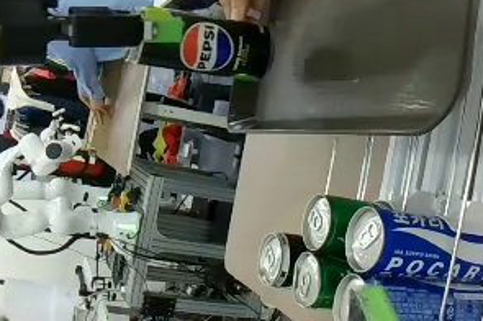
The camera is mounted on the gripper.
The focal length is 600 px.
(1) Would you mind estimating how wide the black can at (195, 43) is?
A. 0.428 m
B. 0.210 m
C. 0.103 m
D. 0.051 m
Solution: D.
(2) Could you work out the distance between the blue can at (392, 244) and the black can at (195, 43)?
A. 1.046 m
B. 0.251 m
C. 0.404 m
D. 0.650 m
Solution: B.
